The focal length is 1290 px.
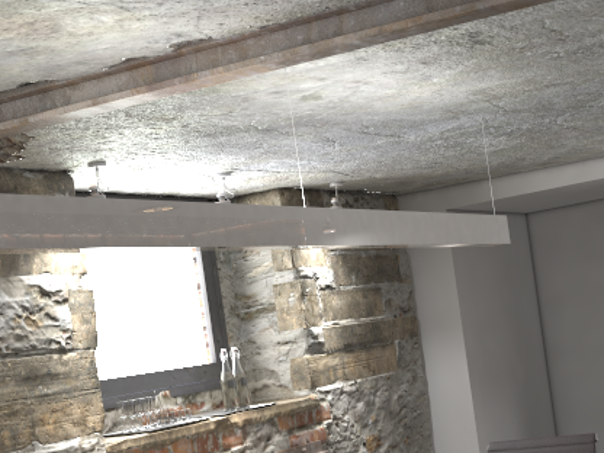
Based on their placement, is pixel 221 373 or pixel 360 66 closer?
pixel 360 66

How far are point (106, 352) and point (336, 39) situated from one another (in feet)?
9.88

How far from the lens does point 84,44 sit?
324cm

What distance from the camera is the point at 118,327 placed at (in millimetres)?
5944

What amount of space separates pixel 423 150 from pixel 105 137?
1.85 m

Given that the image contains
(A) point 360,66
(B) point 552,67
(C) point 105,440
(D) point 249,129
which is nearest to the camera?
(A) point 360,66

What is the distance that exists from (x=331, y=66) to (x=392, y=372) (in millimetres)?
3763

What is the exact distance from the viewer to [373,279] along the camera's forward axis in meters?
7.33

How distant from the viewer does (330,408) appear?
6.65 meters

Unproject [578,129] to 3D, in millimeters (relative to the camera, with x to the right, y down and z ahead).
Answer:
(1281, -448, 5945)

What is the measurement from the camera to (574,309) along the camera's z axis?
8.66 meters

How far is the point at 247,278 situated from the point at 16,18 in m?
3.89

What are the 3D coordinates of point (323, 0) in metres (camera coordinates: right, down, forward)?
(0.05, -0.53, 3.11)

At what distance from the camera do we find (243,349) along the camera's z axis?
6.74m

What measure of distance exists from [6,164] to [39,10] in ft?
6.75

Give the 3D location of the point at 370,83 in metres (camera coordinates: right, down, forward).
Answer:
(0.22, -0.46, 4.20)

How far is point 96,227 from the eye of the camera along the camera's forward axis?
289cm

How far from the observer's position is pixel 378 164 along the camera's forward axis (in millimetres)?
6255

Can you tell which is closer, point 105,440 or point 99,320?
point 105,440

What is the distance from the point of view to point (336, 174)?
21.1 ft

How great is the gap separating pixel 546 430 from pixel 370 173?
2899 mm

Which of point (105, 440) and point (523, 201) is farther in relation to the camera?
point (523, 201)

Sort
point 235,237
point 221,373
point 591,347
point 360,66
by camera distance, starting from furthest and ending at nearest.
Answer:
point 591,347 → point 221,373 → point 360,66 → point 235,237
